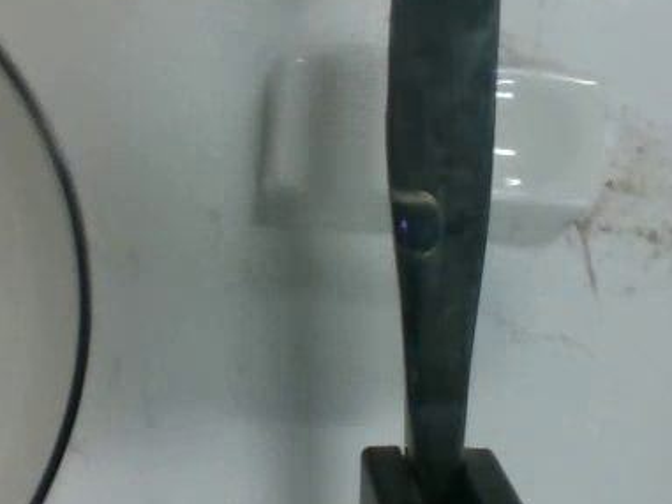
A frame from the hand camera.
Q1. Give the depth of the metal table knife at x=441, y=192 relative to the camera.
A. 166 mm
B. 92 mm
A1. A

Q2. Checking: how far is the point at x=408, y=497 from my camera right now?
A. 158 mm
B. 967 mm
C. 528 mm
D. 289 mm
A2. A

Q3. What's the depth to the point at x=330, y=29?
A. 1155 mm
B. 251 mm
C. 539 mm
D. 2478 mm
A3. B

Q4. Find the depth of the point at x=13, y=69.
A. 163 mm
B. 324 mm
C. 457 mm
D. 230 mm
A4. D

Q5. Guess how far the point at x=37, y=99 is from the lens.
A. 242 mm
B. 956 mm
C. 481 mm
D. 122 mm
A5. A

Q6. Work out how far the point at x=145, y=358 is from the camera's viewpoint.
A. 365 mm
B. 241 mm
A6. B

